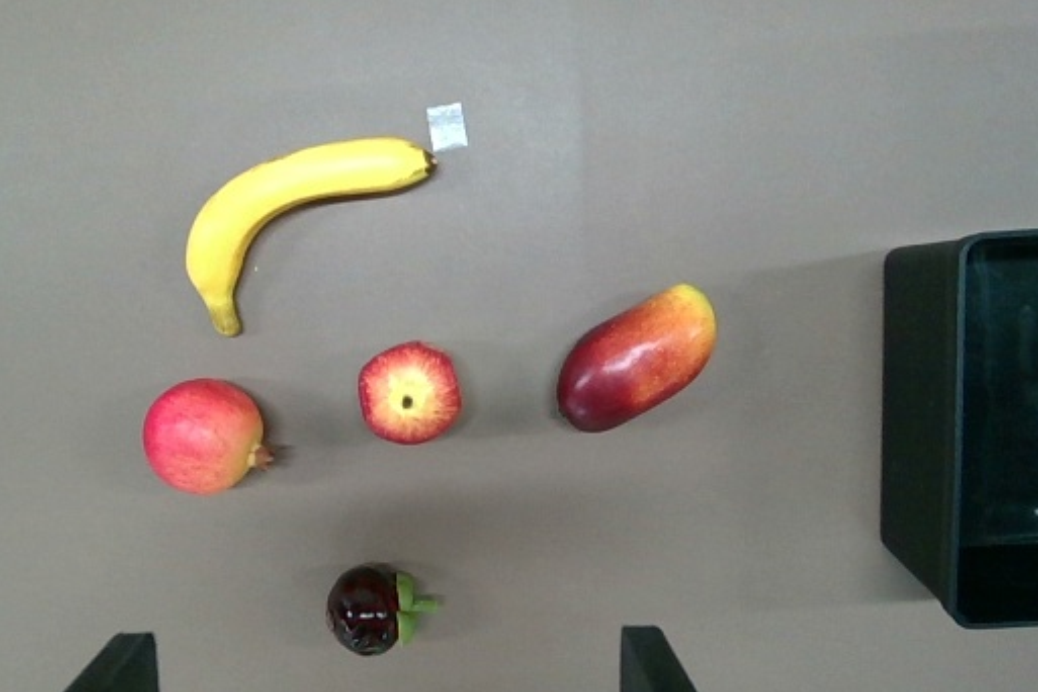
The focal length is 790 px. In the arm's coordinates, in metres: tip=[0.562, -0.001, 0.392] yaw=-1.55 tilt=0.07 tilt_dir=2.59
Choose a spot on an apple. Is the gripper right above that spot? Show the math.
Apple: pixel (411, 393)
Spot straight below the gripper: (448, 368)
Error right in the picture ≈ -0.022 m
Error up in the picture ≈ -0.014 m
Picture right, in the arm's axes = (cos(yaw), sin(yaw)) = (cos(-1.55), sin(-1.55)) = (0.021, -1.000)
Picture up, in the arm's axes = (-sin(yaw), cos(yaw)) = (1.000, 0.021)
Move = error right × picture right + error up × picture up = -0.022 × (0.021, -1.000) + (-0.014) × (1.000, 0.021) = (-0.014, 0.022) m
Goal = tip + move = (0.562, -0.001) + (-0.014, 0.022) = (0.548, 0.021) m
Length of the move = √((-0.014)² + 0.022²) = 0.026 m
Lined up (within 0.02 m)? 0.026 ≥ 0.02, so no
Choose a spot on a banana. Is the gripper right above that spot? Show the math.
Banana: pixel (296, 201)
Spot straight below the gripper: (448, 368)
Error right in the picture ≈ -0.100 m
Error up in the picture ≈ 0.109 m
Picture right, in the arm's axes = (cos(yaw), sin(yaw)) = (cos(-1.55), sin(-1.55)) = (0.021, -1.000)
Picture up, in the arm's axes = (-sin(yaw), cos(yaw)) = (1.000, 0.021)
Move = error right × picture right + error up × picture up = -0.100 × (0.021, -1.000) + 0.109 × (1.000, 0.021) = (0.107, 0.102) m
Goal = tip + move = (0.562, -0.001) + (0.107, 0.102) = (0.669, 0.101) m
Length of the move = √(0.107² + 0.102²) = 0.148 m
Lined up (within 0.02 m)? 0.148 ≥ 0.02, so no
